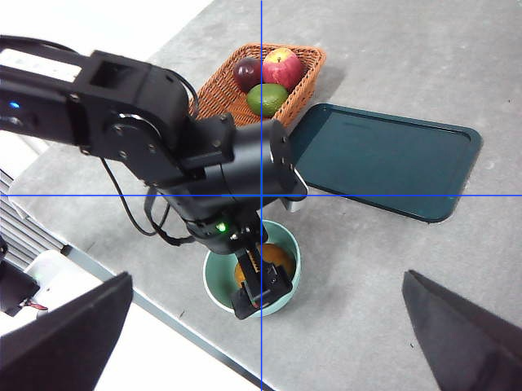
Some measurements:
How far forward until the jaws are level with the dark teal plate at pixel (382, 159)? 40.3 cm in the pointing direction.
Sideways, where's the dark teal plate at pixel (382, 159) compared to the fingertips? 16.4 cm to the right, roughly.
